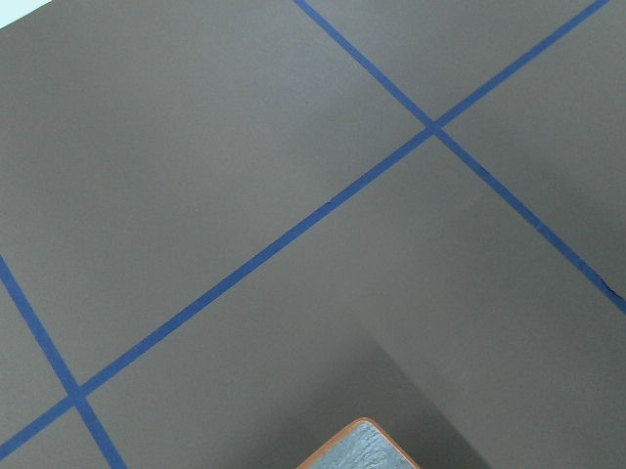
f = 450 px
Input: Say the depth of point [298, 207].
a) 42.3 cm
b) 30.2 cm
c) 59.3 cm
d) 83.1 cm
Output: a
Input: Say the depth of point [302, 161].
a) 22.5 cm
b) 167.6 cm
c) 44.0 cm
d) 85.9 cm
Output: c
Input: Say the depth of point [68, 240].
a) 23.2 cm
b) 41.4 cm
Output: b
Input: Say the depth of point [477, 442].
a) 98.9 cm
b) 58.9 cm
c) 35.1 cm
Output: c
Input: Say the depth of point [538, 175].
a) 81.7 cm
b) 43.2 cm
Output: b
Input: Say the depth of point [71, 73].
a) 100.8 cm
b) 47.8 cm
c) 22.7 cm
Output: b
